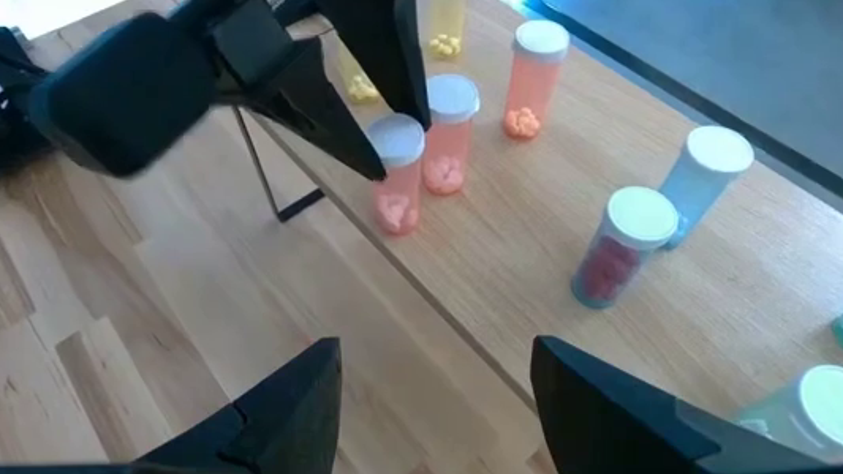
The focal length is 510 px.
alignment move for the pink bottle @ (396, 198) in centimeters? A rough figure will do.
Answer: left by 1; up by 0
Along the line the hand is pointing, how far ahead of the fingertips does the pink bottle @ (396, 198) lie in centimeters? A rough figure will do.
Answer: 15
